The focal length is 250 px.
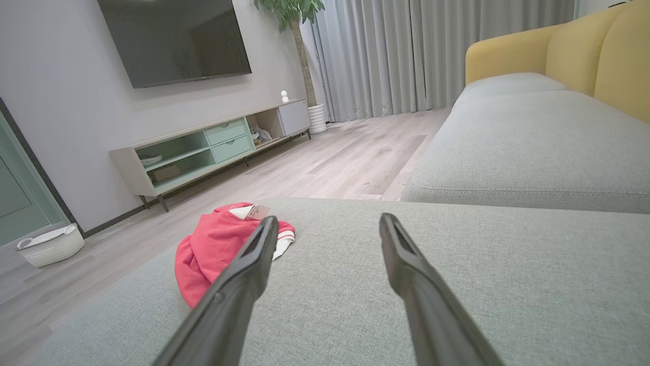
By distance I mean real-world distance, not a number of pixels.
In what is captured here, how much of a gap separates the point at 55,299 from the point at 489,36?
416.4cm

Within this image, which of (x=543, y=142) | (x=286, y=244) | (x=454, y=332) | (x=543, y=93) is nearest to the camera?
(x=454, y=332)

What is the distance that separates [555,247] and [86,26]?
102.16 inches

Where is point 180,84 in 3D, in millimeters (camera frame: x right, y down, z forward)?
(-1259, -1033, 2147)

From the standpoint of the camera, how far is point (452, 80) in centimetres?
305.7

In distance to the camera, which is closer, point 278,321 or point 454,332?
point 454,332

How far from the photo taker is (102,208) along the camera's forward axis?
1.78 m

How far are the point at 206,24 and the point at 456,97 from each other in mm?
2866

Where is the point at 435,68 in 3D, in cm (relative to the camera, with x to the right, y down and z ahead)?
(137.3, -167.7, 308.5)

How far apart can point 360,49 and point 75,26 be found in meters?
2.98

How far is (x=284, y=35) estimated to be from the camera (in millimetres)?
3144

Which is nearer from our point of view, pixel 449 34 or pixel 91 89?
pixel 91 89

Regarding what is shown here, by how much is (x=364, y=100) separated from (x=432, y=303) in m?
3.98

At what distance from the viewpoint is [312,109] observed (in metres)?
3.28

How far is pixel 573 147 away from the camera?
0.50 metres

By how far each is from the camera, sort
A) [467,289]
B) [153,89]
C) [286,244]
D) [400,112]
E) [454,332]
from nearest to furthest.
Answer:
[454,332]
[467,289]
[286,244]
[153,89]
[400,112]

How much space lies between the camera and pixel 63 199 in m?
1.58

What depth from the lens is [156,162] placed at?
1.89 metres

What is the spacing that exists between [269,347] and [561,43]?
2.33m

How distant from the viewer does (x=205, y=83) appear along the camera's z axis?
233.4 cm

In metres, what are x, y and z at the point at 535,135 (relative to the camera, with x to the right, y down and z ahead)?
(0.507, -0.165, 0.592)

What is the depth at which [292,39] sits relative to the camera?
128.34 inches

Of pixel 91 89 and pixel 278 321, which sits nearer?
pixel 278 321
